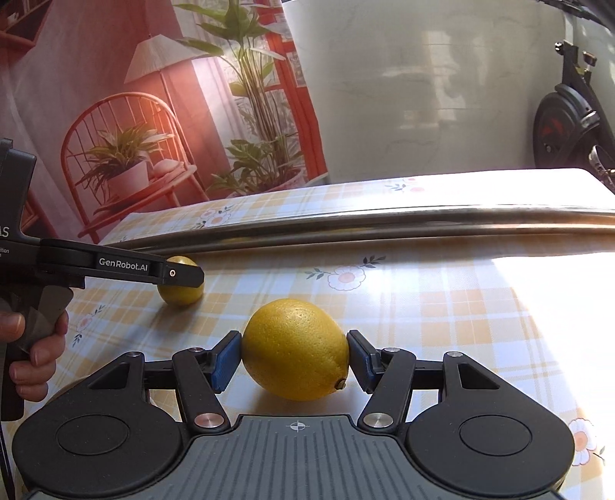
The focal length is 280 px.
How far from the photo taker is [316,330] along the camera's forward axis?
4.81 inches

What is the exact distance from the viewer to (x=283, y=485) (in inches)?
1.57

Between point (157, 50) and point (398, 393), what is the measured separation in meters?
0.996

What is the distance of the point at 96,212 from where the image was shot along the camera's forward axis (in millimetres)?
762

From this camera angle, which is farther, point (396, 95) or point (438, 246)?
point (396, 95)

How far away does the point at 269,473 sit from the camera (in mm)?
43

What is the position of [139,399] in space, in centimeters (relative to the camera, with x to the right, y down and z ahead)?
(-3.9, 3.3, 6.0)

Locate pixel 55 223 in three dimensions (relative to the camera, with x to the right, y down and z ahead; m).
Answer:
(-0.776, -0.149, 0.686)

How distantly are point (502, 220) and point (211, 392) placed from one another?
0.258 meters

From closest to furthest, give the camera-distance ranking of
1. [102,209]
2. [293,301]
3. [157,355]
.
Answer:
[293,301]
[157,355]
[102,209]

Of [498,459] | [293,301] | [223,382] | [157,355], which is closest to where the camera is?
[498,459]

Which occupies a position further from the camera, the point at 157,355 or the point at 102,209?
the point at 102,209

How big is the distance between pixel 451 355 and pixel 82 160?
98.2cm

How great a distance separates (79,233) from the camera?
75.3 centimetres

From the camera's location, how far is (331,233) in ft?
0.855

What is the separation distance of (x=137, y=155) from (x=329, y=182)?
790 millimetres

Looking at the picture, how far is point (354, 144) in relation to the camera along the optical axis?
120.1 centimetres

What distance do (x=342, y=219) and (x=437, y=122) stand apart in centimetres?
115.6

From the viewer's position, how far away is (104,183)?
2.411ft

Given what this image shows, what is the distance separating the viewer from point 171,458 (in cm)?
4.3

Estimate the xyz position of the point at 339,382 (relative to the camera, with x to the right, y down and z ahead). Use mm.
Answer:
(20, 50, 120)

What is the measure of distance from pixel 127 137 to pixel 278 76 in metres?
0.558
